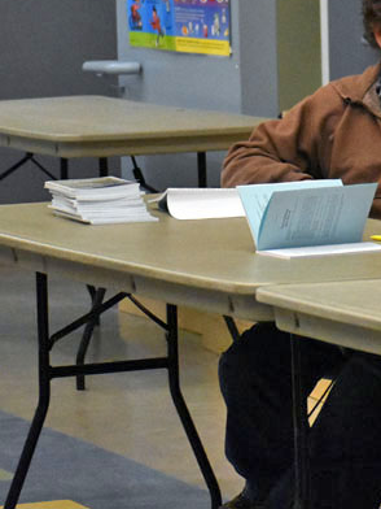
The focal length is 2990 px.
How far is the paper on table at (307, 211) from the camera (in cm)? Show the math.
Endpoints: (240, 201), (376, 190)
Physical size: about 23.4 cm
Size in the image = sqrt((376 - 240)^2 + (201 - 190)^2) = 136 px
Distance = focal length * physical size / size in the image = 2990 * 23.4 / 136 = 514.5 cm
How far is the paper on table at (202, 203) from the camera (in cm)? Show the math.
Endpoints: (159, 204), (242, 204)
Physical size: about 16.5 cm
Size in the image = 242 - 159 = 83 px
Distance = focal length * physical size / size in the image = 2990 * 16.5 / 83 = 594.4 cm
